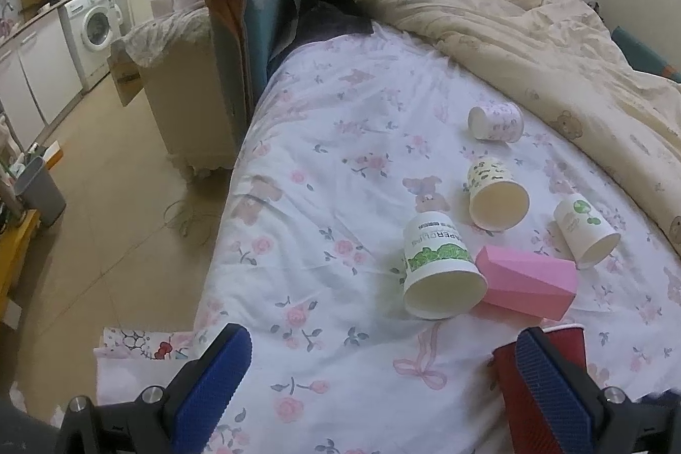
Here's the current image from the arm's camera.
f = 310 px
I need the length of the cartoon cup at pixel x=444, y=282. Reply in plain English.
It's 3.7 inches long.

